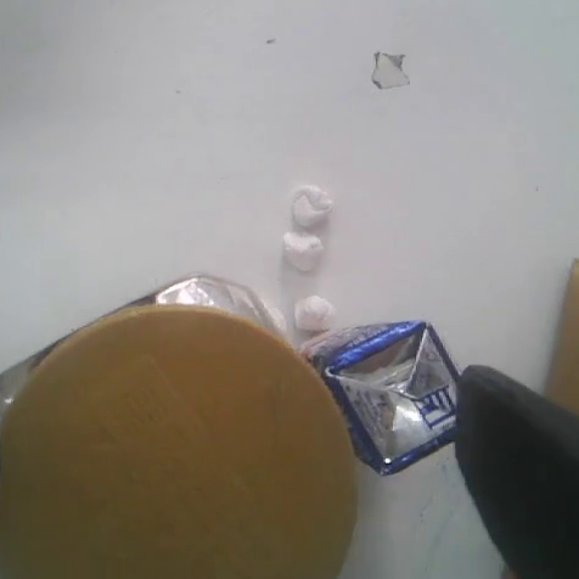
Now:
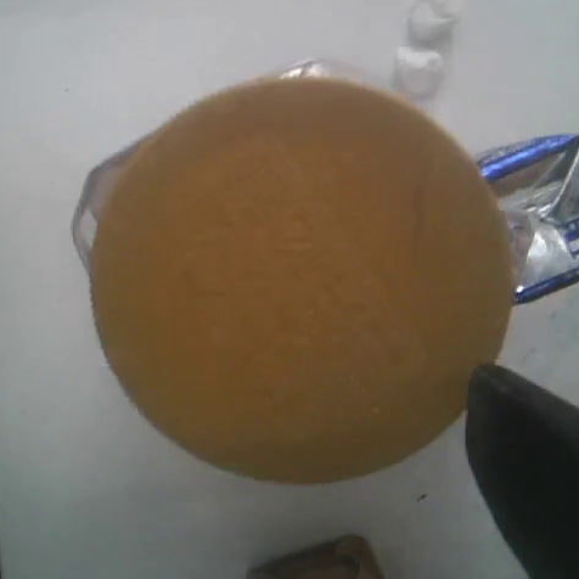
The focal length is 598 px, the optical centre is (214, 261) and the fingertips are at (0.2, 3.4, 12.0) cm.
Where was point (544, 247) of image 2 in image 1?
[405, 420]
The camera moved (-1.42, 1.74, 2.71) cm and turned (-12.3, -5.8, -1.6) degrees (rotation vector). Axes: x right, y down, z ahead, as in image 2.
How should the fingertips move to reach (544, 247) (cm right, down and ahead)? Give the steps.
Match in image 1: (405, 420)
Lens distortion: small
Without the rotation = (405, 420) rotated by (12.3, 5.8, 1.6) degrees = (464, 297)
Shift in x = 464 − 544 = -80 px
Pixels from centre = 464 − 214 = 250 px
Depth = (focal length × move right − pixels from centre × move ahead) / shift = (598 × (-1.42) − 250 × 2.71) / (-80) = (-849.16 − 677.5) / (-80) = -1526.66 / (-80) = 19.1 cm
Right of the camera = (x − centre x) × depth / focal length = (544 − 214) × 19.1 / 598 = 10.5 cm
Down from the camera = (y − centre y) × depth / focal length = (247 − 261) × 19.1 / 598 = -0.4 cm
Offset = (right, down, depth) − fingertips = (10.5, -0.4, 19.1) − (0.2, 3.4, 12.0) = (10.3, -3.8, 7.1) cm
Between the fingers? no
